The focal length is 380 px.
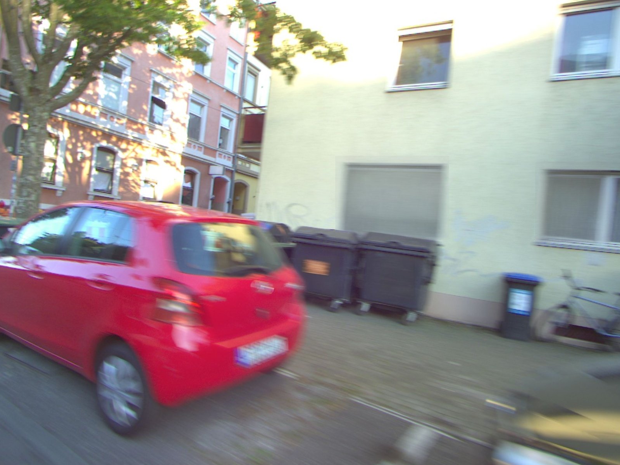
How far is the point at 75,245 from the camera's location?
3.09m

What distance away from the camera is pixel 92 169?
17.5 meters

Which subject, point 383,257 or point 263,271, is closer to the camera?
point 263,271

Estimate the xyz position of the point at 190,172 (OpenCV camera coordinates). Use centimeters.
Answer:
(-698, -340, 2257)

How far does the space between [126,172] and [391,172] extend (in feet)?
50.2

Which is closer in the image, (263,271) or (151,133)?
(263,271)

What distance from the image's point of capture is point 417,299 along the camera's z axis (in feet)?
20.8

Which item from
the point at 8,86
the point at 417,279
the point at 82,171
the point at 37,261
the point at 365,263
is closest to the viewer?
the point at 37,261

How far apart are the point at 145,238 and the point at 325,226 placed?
6103mm

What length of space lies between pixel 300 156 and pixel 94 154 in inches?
508

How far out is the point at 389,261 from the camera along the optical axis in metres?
6.59

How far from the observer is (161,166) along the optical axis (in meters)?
20.7

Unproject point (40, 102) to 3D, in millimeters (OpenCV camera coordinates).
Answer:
(-4728, -2186, 6814)

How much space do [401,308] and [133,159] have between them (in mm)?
16946

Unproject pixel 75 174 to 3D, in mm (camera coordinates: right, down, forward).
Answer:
(-10240, -2448, 16865)

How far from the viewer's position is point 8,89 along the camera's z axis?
24.2 feet

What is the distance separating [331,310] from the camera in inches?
274

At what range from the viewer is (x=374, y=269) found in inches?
264

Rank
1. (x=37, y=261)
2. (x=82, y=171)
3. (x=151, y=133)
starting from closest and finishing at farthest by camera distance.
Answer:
(x=37, y=261)
(x=82, y=171)
(x=151, y=133)

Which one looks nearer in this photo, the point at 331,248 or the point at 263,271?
the point at 263,271

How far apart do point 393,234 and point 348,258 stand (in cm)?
155

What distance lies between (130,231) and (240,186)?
2420 centimetres

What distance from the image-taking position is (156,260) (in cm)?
255
